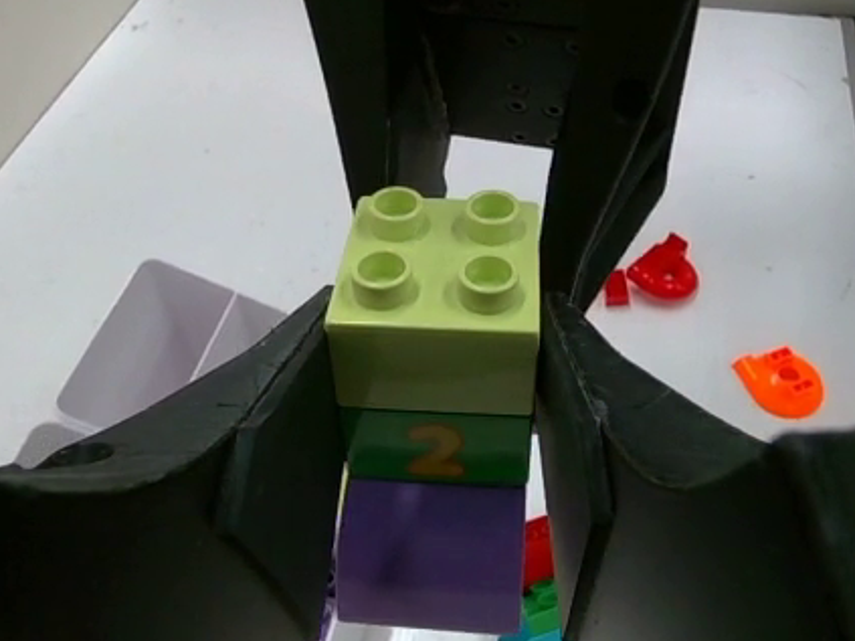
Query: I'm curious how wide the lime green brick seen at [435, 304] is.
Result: 3.1 cm
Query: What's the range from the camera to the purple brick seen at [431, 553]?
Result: 13.2 cm
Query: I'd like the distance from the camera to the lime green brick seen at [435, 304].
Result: 11.9 cm
